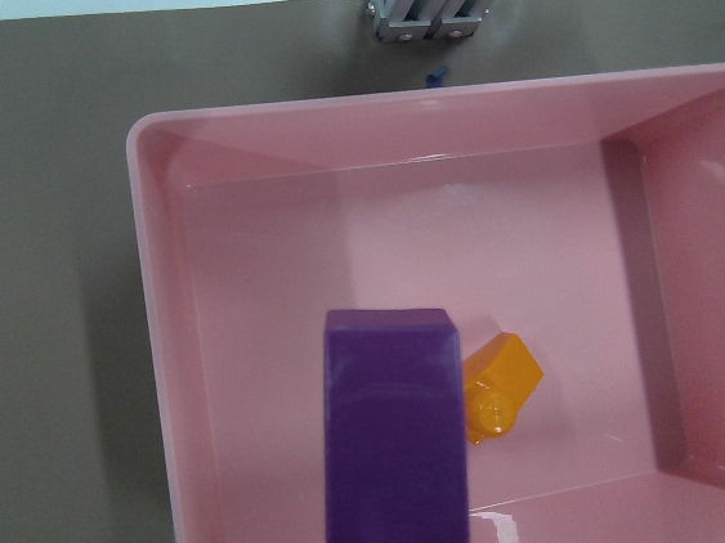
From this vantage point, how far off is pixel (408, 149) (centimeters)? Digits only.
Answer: 36
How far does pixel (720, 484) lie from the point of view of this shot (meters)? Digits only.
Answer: 0.36
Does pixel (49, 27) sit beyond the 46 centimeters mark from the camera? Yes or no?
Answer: no
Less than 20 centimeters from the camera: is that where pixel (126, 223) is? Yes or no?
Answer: no
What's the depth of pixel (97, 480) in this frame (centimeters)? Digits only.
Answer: 33
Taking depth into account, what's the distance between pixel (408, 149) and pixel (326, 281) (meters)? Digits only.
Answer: 0.09
